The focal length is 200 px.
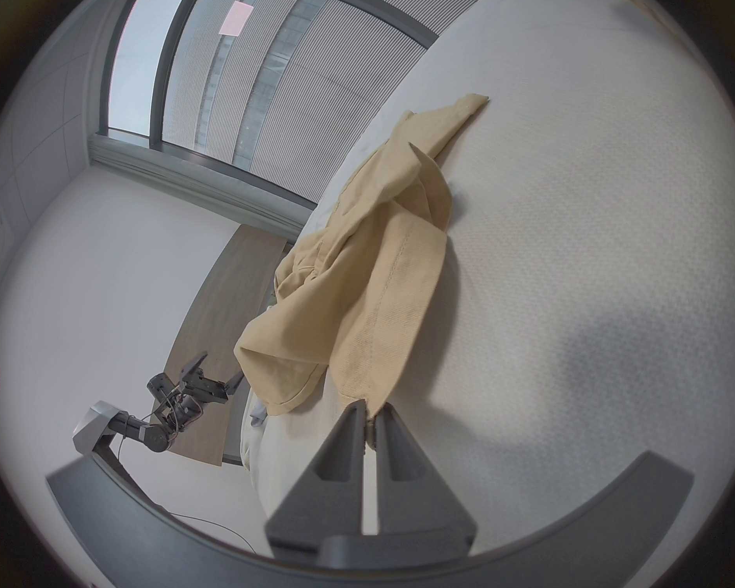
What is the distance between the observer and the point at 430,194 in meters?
0.113

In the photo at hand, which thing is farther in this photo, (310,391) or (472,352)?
(310,391)

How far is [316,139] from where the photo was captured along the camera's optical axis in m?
1.191

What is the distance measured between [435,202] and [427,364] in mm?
92

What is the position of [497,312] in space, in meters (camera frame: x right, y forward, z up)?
(0.050, 0.069, -0.007)

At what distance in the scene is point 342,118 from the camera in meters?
1.078

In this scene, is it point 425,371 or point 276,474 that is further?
point 276,474

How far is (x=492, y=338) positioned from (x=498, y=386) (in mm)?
18

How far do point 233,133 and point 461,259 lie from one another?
5.733 ft

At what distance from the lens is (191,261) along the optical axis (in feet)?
3.537

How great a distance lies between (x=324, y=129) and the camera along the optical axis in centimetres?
113.8

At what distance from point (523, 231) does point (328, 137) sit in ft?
5.164

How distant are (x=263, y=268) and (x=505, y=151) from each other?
4.728 feet

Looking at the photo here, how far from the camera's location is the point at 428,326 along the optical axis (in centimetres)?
10.0

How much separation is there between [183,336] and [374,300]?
4.097ft

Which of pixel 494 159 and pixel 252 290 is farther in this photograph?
pixel 252 290

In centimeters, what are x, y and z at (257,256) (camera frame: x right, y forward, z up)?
(-77.3, 131.0, 26.8)

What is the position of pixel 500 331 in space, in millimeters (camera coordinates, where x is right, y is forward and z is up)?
(49, 65, -14)

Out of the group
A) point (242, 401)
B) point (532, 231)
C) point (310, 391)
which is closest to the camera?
point (532, 231)

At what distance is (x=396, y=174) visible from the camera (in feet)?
0.271

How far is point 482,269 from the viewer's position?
3.21 inches

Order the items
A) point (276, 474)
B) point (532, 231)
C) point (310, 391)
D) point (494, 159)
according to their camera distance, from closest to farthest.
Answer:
point (532, 231)
point (494, 159)
point (310, 391)
point (276, 474)

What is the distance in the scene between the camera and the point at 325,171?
54.66 inches
